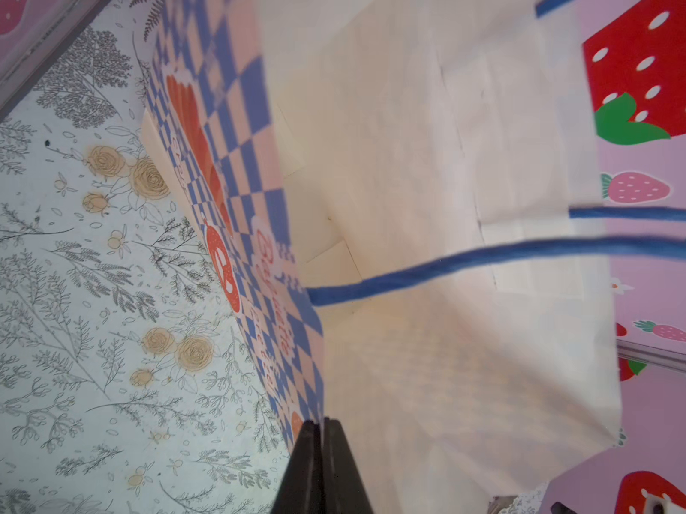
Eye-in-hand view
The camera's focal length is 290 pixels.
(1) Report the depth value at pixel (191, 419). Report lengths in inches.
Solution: The camera is 12.2 inches from pixel (191, 419).
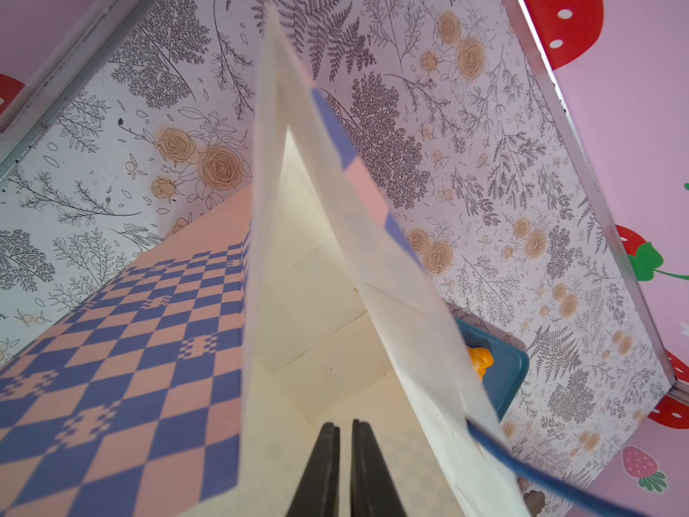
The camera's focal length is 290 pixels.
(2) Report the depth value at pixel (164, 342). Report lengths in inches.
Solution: The camera is 4.4 inches from pixel (164, 342).
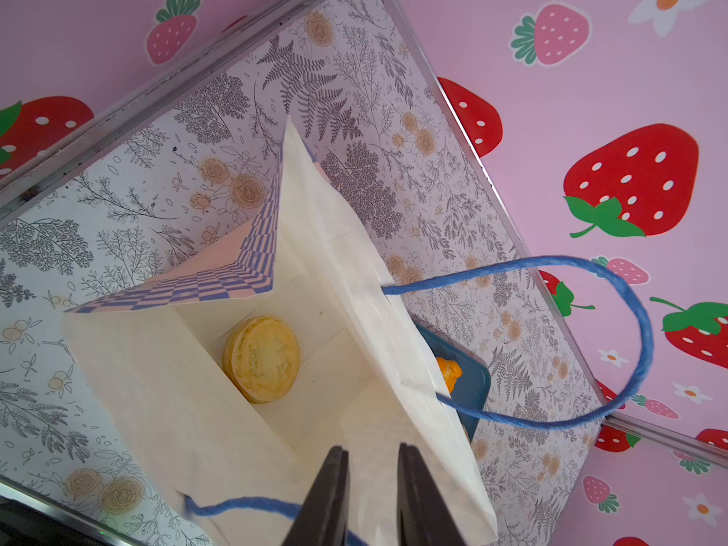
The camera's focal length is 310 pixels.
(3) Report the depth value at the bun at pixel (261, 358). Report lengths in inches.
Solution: The camera is 13.6 inches from the bun at pixel (261, 358).
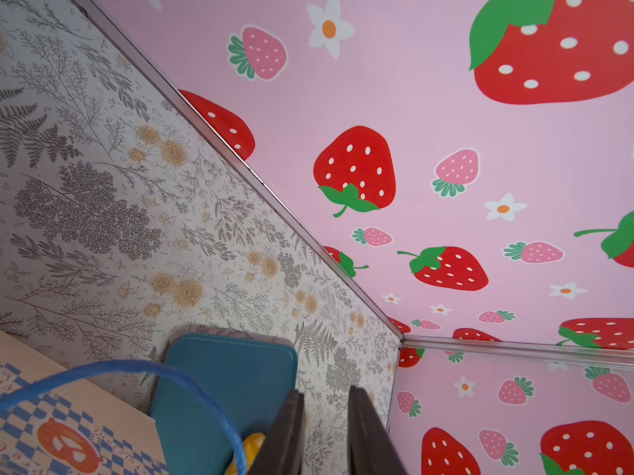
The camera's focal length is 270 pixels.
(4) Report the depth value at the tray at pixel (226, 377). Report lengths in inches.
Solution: The camera is 17.7 inches from the tray at pixel (226, 377).
